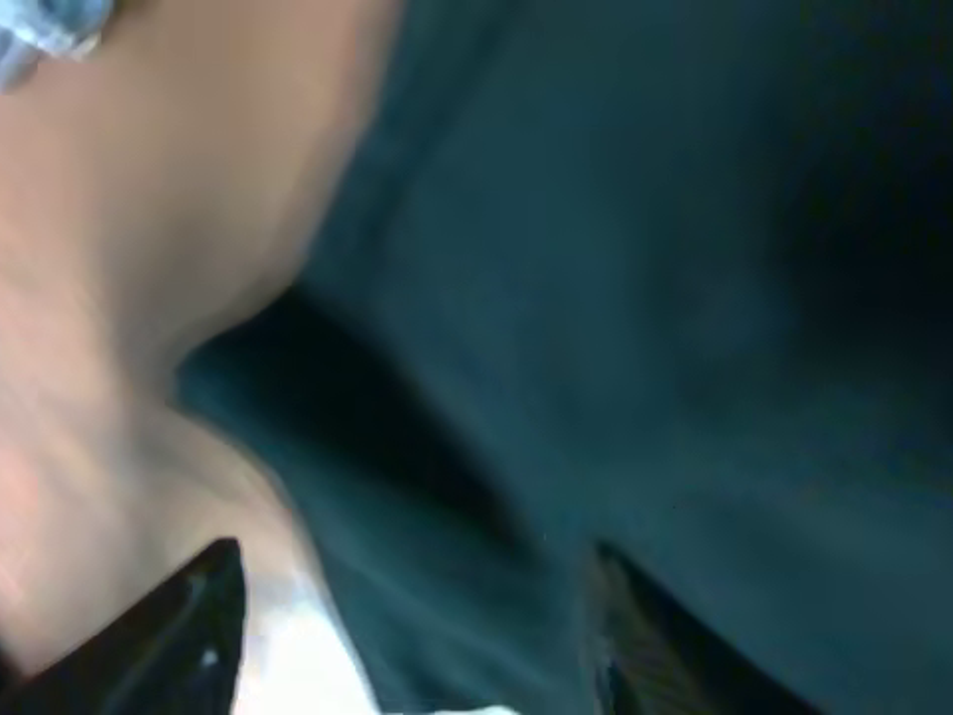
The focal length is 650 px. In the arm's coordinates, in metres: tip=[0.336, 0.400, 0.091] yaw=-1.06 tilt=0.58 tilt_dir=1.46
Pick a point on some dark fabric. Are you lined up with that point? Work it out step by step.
Dark fabric: at (660, 328)
Spot straight below the gripper: (575, 449)
Offset right in the image: about 0.021 m
Offset up in the image: about 0.034 m
Image right, in the arm's axes = (cos(yaw), sin(yaw)) = (cos(-1.06), sin(-1.06)) = (0.489, -0.872)
Image up, in the arm's axes = (-sin(yaw), cos(yaw)) = (0.872, 0.489)
Move = offset right * image right + offset up * image up = 0.021 * (0.489, -0.872) + 0.034 * (0.872, 0.489) = (0.040, -0.002) m
Goal = tip + move = (0.336, 0.400) + (0.040, -0.002) = (0.376, 0.398) m
Length of the move = sqrt(0.040^2 + (-0.002)^2) = 0.040 m
Lined up (within 0.02 m)? 0.040 >= 0.02, so no
